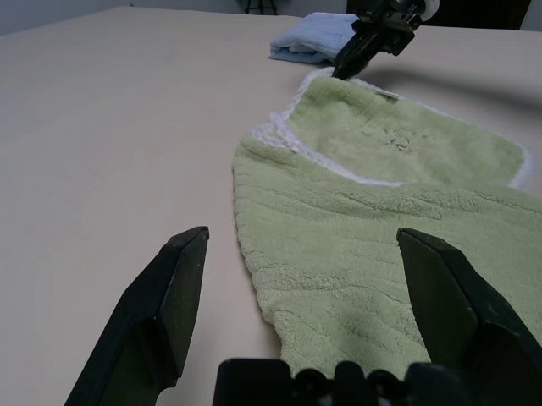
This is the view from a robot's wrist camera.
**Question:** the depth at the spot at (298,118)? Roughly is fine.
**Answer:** Approximately 36 centimeters

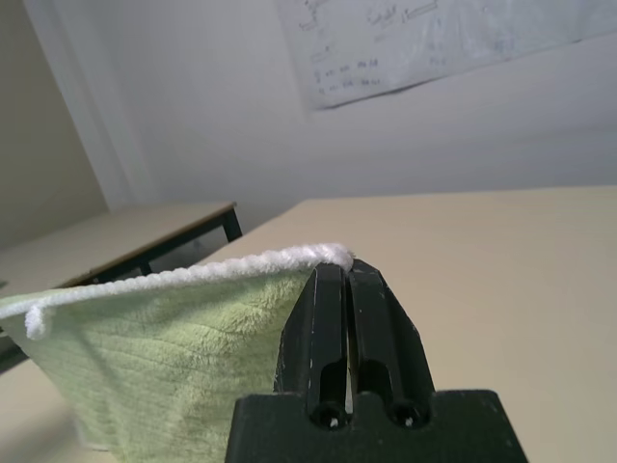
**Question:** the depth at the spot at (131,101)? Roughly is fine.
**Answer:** Approximately 234 centimeters

